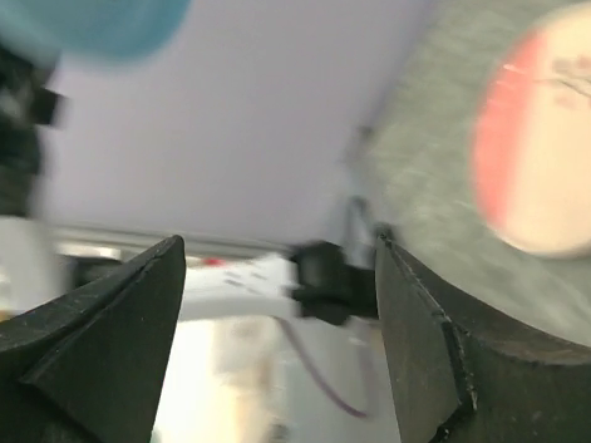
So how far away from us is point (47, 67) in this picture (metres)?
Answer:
0.252 m from the camera.
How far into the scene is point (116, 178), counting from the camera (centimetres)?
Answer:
The camera is 83.6 cm from point (116, 178).
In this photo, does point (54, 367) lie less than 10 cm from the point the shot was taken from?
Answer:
yep
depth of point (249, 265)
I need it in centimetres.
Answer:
Estimated at 57.1 cm.
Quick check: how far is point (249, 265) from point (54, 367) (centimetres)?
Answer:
Around 49.9 cm, point to point.
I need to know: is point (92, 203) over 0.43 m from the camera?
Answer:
yep
